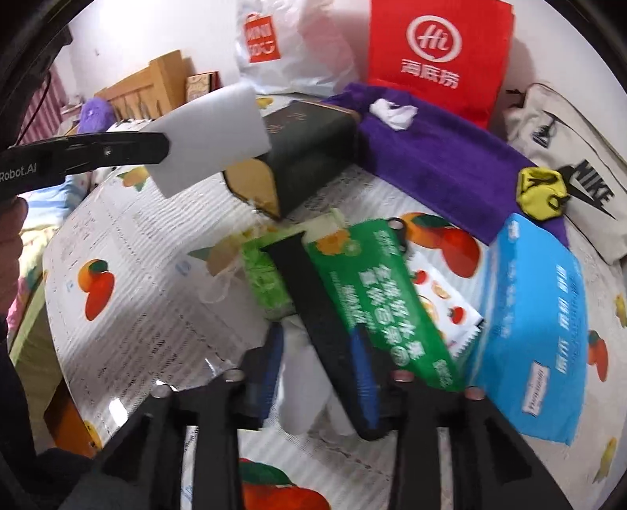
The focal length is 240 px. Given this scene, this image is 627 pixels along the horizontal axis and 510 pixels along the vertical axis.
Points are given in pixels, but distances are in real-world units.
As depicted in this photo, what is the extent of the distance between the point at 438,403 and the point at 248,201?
0.21 metres

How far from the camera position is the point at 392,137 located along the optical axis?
27.9 centimetres

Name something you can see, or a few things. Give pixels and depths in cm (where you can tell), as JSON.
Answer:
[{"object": "blue tissue pack", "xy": [531, 326]}, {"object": "black strap", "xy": [313, 302], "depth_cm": 13.4}, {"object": "green packet", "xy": [377, 299], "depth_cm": 12.4}]

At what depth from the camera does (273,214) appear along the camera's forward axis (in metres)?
0.20

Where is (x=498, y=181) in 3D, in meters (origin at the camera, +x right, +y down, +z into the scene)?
(0.245, -0.103, 0.246)

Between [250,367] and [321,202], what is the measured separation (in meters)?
0.17

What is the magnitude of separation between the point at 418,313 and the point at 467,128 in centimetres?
34.3

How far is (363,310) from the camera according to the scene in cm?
12.3

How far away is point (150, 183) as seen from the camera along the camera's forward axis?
0.26 metres

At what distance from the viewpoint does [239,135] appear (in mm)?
133

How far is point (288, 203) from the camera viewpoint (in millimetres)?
199

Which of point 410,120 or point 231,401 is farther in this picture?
point 410,120

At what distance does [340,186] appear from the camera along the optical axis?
0.767 ft

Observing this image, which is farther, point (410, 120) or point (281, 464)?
point (410, 120)

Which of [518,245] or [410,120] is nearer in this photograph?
[518,245]

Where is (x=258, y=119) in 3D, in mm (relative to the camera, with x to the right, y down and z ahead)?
(-34, -83, 131)

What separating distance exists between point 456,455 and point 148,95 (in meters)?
1.28

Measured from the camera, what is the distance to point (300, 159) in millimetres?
178
